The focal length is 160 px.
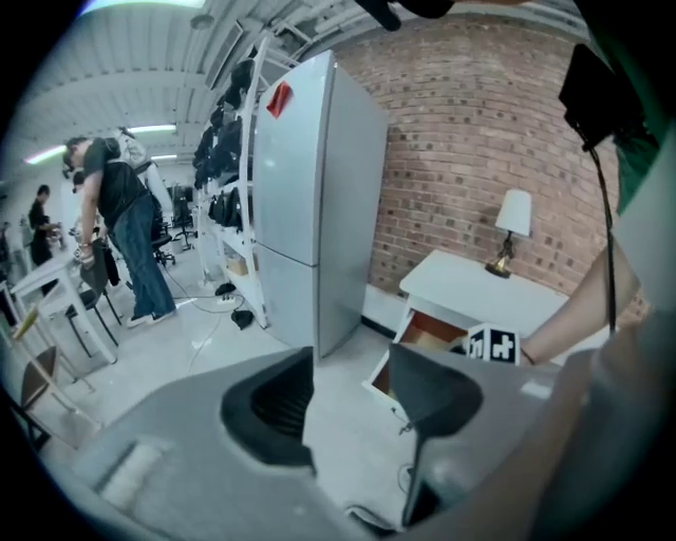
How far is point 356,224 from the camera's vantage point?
2.574ft

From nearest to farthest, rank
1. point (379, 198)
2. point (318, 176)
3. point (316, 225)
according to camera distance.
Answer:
point (318, 176), point (316, 225), point (379, 198)

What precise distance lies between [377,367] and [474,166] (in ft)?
3.262

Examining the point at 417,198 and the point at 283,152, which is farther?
the point at 417,198

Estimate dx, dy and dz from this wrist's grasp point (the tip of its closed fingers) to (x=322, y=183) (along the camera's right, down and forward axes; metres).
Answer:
(-0.089, -0.351, 0.418)

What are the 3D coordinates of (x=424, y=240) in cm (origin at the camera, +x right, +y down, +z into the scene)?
(46.2, -15.4, 87.6)

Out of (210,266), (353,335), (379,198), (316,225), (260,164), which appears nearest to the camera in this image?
(316,225)

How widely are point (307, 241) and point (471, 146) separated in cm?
94.4

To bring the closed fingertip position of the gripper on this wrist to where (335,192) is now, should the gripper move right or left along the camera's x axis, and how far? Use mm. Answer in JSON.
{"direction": "left", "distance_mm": 48}

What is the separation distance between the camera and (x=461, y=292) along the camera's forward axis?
407 millimetres

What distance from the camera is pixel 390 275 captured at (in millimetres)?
1073

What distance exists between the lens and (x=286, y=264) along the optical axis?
707 millimetres

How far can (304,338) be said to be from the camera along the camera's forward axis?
0.829 metres

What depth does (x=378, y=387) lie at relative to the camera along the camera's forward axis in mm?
417

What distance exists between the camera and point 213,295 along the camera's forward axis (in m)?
1.294

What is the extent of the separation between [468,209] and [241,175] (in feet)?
3.985

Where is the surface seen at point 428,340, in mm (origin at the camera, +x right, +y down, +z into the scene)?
(296, 266, 503)

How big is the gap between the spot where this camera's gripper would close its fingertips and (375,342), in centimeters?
112.2

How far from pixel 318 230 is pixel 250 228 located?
1.796 feet

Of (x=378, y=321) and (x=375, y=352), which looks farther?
(x=378, y=321)

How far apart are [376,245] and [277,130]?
864 mm

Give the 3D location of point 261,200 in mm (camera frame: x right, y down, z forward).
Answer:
(-423, -335, 717)

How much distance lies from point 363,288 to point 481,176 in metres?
0.970

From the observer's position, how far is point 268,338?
0.997 meters

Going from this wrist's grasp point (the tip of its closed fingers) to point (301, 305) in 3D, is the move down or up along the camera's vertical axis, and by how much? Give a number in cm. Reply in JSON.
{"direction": "down", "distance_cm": 13.6}

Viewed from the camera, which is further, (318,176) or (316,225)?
(316,225)

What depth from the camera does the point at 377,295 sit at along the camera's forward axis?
3.741 feet
